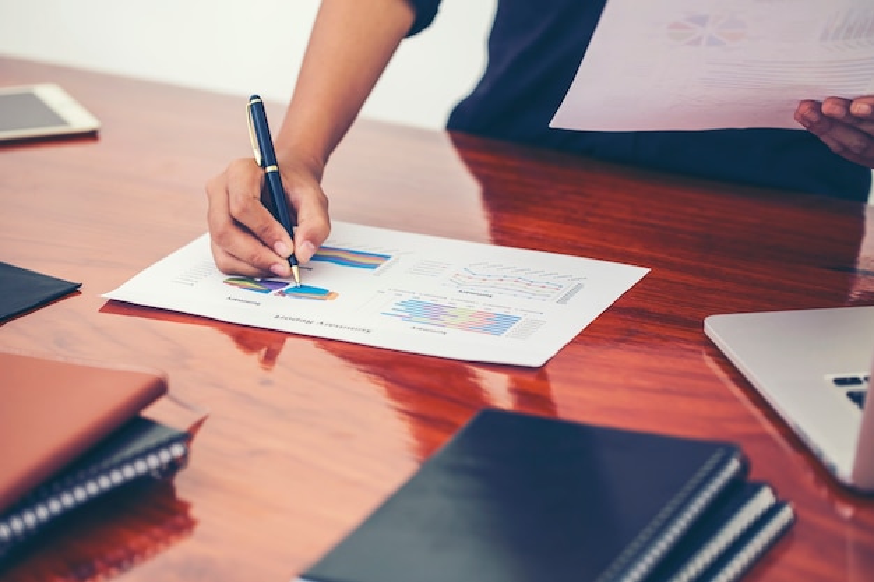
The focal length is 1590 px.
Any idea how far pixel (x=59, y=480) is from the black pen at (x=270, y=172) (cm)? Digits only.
32.3
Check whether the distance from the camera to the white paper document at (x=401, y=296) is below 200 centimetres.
Yes.
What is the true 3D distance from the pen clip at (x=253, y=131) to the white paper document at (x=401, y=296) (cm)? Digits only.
15.9
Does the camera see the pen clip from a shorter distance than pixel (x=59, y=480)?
No.
